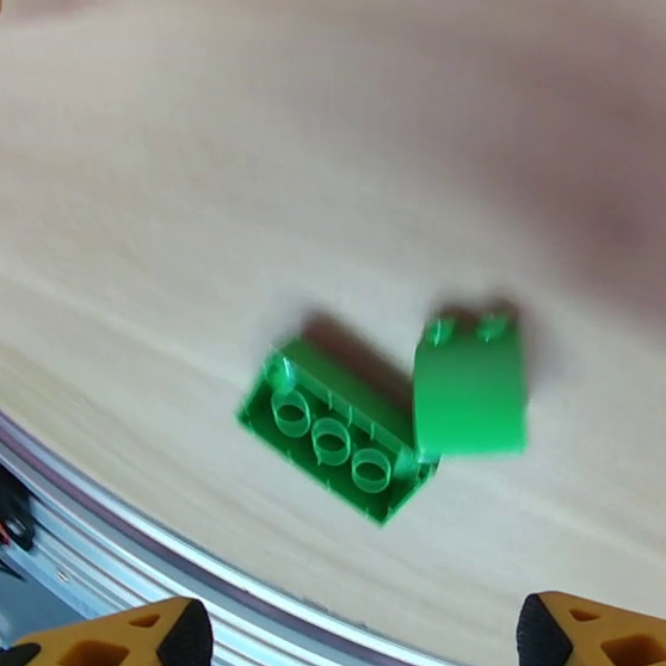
Is the green lego near (330,424) on the gripper's right or left side? Answer in a sentence.
=> For alignment with the green lego near (330,424), the direction of travel is left.
How much more must the gripper move forward for its fingers to be level with the green lego near (330,424), in inches? Answer in a sentence.
=> Projected onto the approach axis, the distance from the fingertips to the green lego near (330,424) comes to 3.0 inches.
